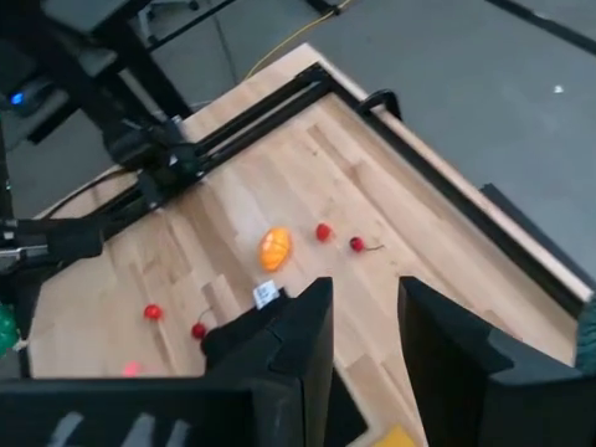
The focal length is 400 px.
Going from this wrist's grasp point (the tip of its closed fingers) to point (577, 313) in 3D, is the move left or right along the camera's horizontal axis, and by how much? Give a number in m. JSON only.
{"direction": "right", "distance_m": 0.323}

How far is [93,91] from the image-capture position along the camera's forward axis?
25.93 inches

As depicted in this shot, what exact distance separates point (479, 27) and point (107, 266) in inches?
80.59

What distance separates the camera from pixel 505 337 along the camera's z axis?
0.068 metres

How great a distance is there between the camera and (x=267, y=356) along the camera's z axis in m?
0.064

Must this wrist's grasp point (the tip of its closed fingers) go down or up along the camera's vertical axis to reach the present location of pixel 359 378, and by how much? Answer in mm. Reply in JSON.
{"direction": "down", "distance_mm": 186}

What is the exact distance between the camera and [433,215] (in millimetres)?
609

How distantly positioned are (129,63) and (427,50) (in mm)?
1494

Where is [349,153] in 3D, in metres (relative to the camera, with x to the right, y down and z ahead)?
(0.094, -0.127, 0.725)

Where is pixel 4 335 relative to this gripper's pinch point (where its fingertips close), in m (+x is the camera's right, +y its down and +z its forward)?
(-0.259, 0.073, 0.240)

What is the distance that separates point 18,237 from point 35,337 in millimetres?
512

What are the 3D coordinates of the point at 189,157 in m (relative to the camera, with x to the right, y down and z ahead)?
(-0.208, -0.128, 0.799)

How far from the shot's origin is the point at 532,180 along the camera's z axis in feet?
4.841

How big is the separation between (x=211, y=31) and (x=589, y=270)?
2.515 meters

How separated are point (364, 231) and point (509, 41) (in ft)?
5.803

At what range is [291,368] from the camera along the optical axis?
61 millimetres

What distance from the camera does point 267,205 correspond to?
28.62 inches

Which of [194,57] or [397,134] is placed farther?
[194,57]

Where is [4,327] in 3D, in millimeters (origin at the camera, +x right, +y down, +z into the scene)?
(-239, 85, 347)

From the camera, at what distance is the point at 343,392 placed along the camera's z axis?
20.44 inches

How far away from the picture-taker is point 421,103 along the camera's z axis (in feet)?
6.033

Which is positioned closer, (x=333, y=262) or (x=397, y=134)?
(x=333, y=262)

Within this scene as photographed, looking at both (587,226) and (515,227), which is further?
(587,226)

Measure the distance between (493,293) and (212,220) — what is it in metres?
0.486

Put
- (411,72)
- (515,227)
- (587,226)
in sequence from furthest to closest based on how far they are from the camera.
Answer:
1. (411,72)
2. (587,226)
3. (515,227)

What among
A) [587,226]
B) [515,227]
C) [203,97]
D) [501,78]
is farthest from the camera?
[203,97]

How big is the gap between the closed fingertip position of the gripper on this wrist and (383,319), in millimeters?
474
